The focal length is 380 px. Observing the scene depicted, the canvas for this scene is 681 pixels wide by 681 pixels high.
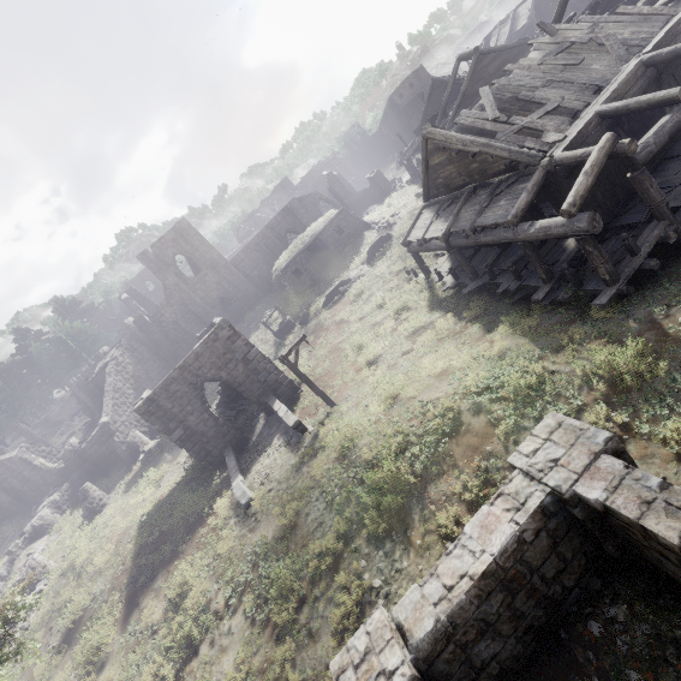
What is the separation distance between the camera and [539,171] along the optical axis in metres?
12.7

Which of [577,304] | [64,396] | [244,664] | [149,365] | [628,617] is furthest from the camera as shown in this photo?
[64,396]

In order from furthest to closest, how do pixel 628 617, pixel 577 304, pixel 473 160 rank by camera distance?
pixel 473 160
pixel 577 304
pixel 628 617

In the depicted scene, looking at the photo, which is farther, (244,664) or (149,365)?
(149,365)

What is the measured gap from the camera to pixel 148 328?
36513 millimetres

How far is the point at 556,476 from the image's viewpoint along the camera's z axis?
6.38 metres

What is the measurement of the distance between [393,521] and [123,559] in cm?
1351

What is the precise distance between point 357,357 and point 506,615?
14314 mm

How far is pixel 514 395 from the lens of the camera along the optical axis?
35.4 feet

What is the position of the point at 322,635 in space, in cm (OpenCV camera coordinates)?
(-44, 699, 946)

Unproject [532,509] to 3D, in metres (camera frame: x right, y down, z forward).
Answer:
(3.08, 2.69, 6.32)

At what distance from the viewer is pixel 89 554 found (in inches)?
758

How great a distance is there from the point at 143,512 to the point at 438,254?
21.7 m

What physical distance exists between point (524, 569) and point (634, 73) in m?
15.5

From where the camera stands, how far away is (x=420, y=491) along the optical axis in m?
10.5

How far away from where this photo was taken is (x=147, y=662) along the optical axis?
12.3 meters

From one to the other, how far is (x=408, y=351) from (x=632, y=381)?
9305 millimetres

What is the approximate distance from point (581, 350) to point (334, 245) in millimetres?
26153

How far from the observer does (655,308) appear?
32.6 ft

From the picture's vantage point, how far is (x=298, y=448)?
612 inches

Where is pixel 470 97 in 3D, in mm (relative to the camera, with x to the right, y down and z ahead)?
(9359, -17603, 27096)

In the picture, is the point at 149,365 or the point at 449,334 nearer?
the point at 449,334

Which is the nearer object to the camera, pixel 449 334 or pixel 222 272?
pixel 449 334
